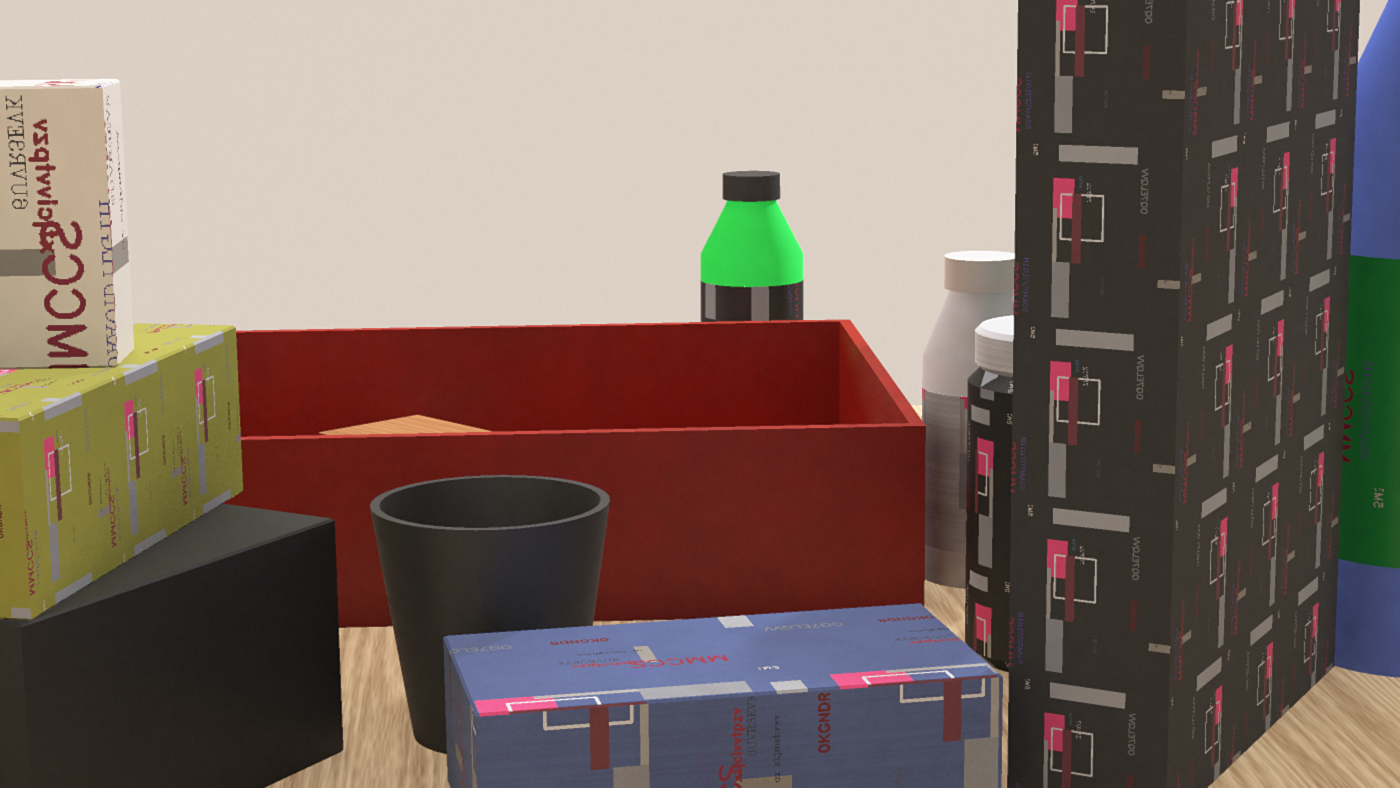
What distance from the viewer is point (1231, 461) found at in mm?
778

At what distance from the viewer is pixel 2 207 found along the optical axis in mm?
752

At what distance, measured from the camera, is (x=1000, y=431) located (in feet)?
2.912

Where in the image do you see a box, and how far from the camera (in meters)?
(725, 704), 0.727 meters

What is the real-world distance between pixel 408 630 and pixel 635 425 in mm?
415

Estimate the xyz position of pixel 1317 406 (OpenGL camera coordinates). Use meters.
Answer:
(0.211, -0.004, -0.860)

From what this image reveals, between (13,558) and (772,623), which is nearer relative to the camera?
(13,558)

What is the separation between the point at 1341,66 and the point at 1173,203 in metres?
0.166

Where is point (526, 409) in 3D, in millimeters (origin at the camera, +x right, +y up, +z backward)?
(-84, -8, -1220)

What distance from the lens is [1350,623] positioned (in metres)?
0.904

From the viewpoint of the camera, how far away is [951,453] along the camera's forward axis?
1.013m

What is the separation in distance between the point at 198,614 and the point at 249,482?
205 mm

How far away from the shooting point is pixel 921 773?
744mm

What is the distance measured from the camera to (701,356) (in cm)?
122.0

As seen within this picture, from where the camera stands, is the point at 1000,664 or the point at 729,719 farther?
the point at 1000,664

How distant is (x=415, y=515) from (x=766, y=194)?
1.576 ft

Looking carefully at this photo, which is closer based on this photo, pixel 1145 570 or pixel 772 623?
pixel 1145 570

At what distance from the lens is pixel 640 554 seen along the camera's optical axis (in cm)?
97.5
